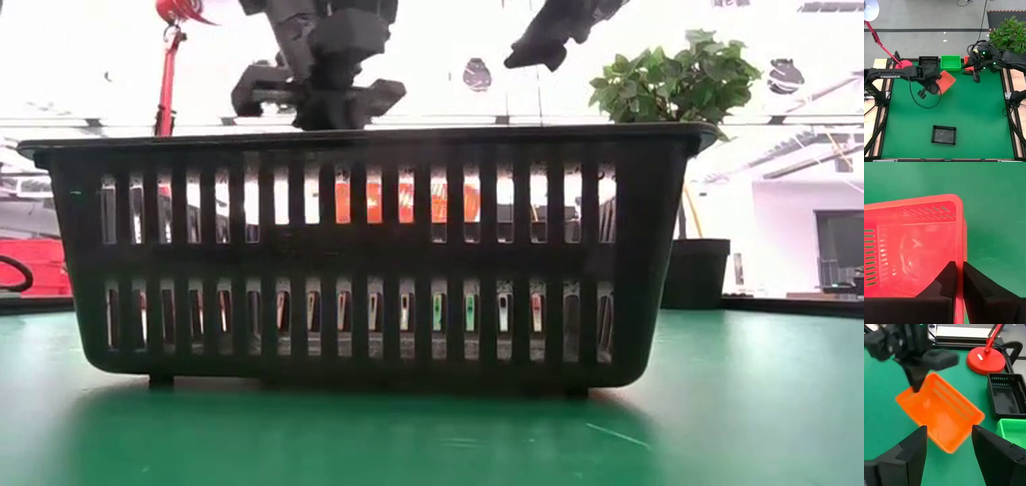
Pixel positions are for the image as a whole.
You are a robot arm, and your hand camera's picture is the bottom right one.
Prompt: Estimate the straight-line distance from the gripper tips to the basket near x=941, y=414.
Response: 25.0 centimetres

